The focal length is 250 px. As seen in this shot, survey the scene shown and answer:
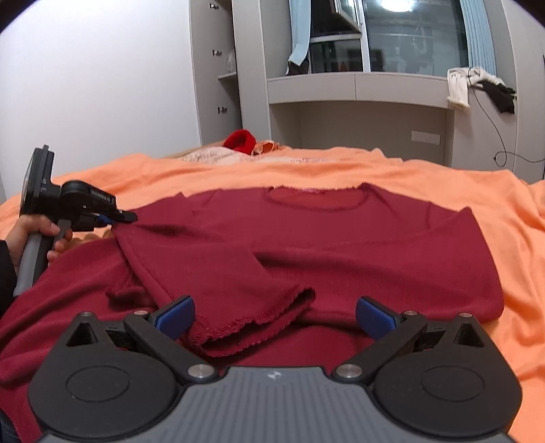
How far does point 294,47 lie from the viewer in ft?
6.146

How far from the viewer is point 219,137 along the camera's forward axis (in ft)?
7.447

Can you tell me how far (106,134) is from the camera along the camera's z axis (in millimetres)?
1395

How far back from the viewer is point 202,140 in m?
2.121

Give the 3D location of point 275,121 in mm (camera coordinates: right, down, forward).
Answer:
(-7, -1029, 2032)

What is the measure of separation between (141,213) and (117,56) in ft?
5.970

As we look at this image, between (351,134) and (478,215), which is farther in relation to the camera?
(351,134)

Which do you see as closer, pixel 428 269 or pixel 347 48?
pixel 428 269

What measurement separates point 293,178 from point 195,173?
269 millimetres

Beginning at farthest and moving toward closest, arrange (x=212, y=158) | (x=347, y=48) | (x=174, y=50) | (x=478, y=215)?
(x=347, y=48) → (x=174, y=50) → (x=212, y=158) → (x=478, y=215)

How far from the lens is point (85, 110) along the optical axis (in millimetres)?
1195

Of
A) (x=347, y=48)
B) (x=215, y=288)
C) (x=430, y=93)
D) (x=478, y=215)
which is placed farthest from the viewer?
(x=347, y=48)

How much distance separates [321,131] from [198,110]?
1.210 metres

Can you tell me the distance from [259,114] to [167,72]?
2.958 feet

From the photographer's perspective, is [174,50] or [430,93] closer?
[430,93]

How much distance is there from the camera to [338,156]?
1.122 m

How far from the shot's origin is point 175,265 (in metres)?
0.237

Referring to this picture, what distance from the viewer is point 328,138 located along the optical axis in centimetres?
232.9

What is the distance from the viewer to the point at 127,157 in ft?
2.640

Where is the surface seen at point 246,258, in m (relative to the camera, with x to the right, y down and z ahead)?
(-0.028, 0.018, 0.237)

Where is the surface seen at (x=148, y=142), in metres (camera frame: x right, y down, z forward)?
(-1.008, -0.762, 1.706)

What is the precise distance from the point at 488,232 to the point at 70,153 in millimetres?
2022

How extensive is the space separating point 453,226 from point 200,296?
29.9 cm
